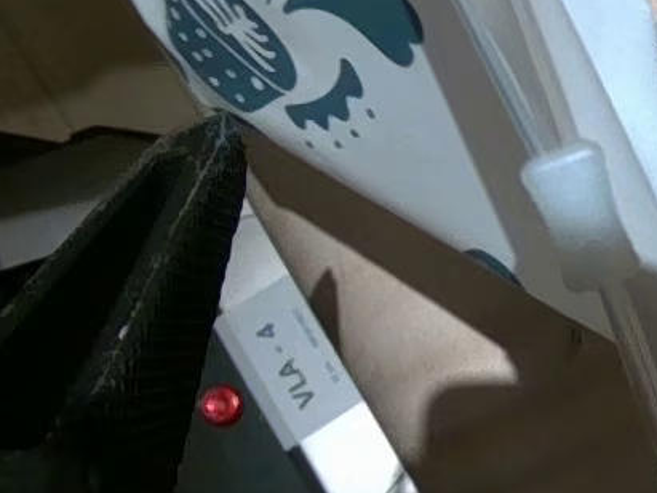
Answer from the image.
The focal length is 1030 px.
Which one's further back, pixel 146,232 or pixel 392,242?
Pixel 392,242
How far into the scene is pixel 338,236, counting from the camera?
~21.1 centimeters
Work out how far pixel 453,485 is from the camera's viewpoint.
~19.7 centimeters
